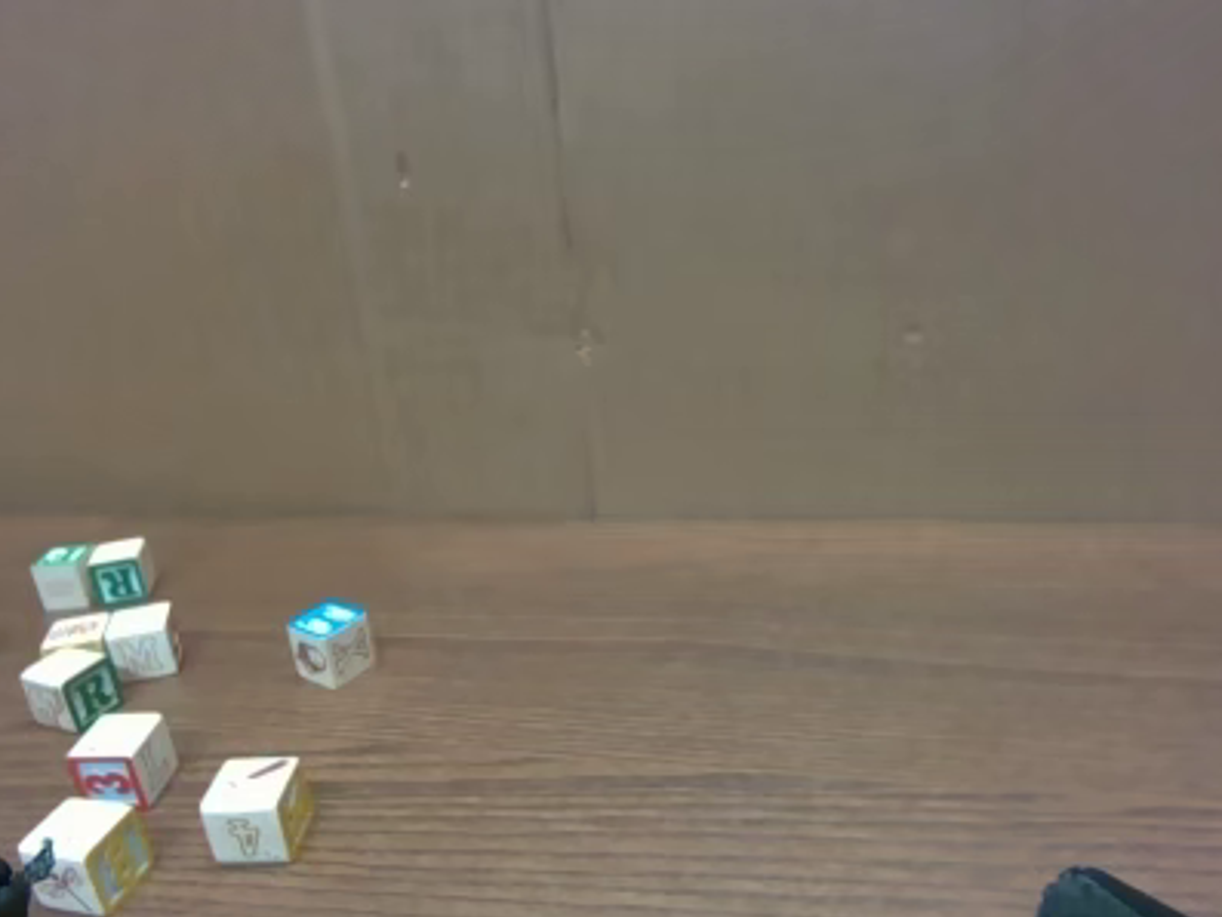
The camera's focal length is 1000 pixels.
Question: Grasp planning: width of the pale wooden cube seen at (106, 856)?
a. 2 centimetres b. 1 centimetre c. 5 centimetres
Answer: c

